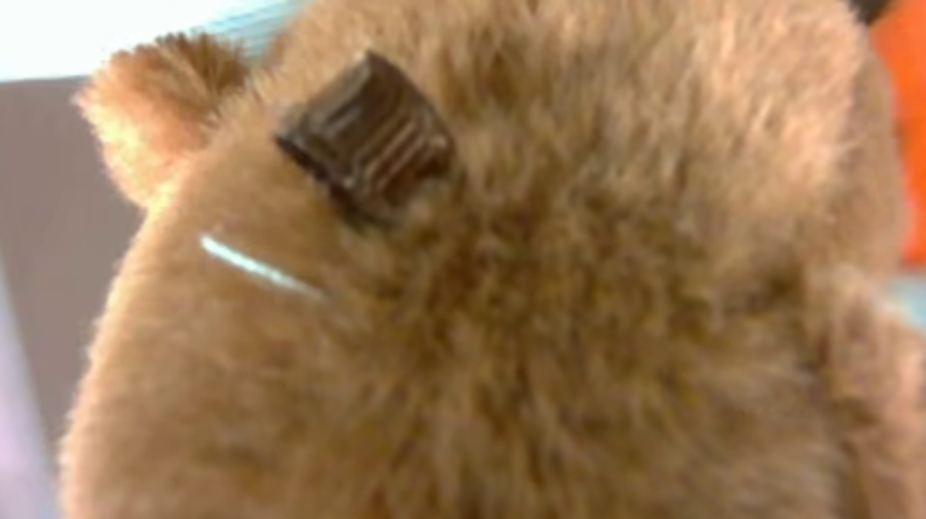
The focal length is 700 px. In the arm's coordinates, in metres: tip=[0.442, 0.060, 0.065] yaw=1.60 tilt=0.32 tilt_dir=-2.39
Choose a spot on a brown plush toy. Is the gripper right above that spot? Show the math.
Brown plush toy: at (504, 339)
Spot straight below the gripper: (518, 265)
Offset right in the image ~ 0.012 m
Offset up in the image ~ 0.026 m (measured in the arm's xy plane; from this camera angle, the point appears below the landing spot)
Image right, in the arm's axes = (cos(yaw), sin(yaw)) = (cos(1.60), sin(1.60)) = (-0.029, 1.000)
Image up, in the arm's axes = (-sin(yaw), cos(yaw)) = (-1.000, -0.029)
Move = offset right * image right + offset up * image up = 0.012 * (-0.029, 1.000) + 0.026 * (-1.000, -0.029) = (-0.026, 0.011) m
New position = tip + move = (0.442, 0.060) + (-0.026, 0.011) = (0.416, 0.071) m
Distance to move = sqrt((-0.026)**2 + 0.011**2) = 0.028 m
Lined up (within 0.02 m)? 0.028 >= 0.02, so no
